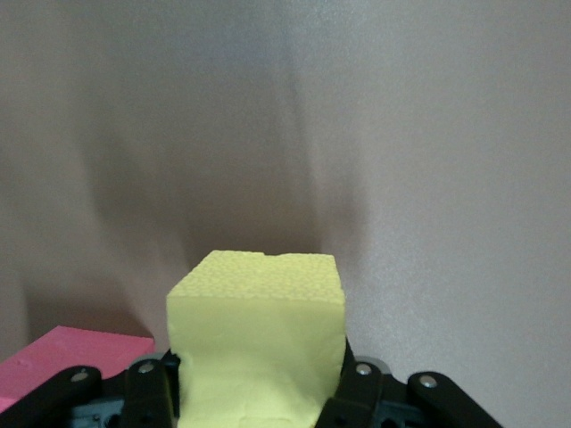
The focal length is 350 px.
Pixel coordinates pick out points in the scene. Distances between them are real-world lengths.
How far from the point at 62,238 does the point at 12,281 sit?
0.142ft

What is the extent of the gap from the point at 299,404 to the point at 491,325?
128 millimetres

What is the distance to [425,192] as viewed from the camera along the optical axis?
177mm

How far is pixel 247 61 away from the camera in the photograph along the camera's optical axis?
17.1 cm

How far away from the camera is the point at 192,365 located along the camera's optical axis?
0.382 ft

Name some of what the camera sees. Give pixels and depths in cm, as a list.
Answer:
- pink-red block (63,352): 17.9 cm

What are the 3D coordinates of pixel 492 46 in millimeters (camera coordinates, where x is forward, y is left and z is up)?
(162, -97, 81)

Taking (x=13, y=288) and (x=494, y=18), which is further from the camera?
(x=13, y=288)

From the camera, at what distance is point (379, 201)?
0.179m

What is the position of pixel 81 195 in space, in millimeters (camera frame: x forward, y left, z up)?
(189, 114, 12)

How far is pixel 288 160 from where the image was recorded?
0.586 feet

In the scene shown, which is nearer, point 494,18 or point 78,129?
point 494,18

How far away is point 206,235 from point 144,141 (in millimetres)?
59

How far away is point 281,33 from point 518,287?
0.588 feet

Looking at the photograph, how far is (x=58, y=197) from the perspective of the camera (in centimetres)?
19.0

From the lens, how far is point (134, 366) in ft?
0.378

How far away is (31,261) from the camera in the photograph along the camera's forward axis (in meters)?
0.198

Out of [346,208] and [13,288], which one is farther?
[13,288]
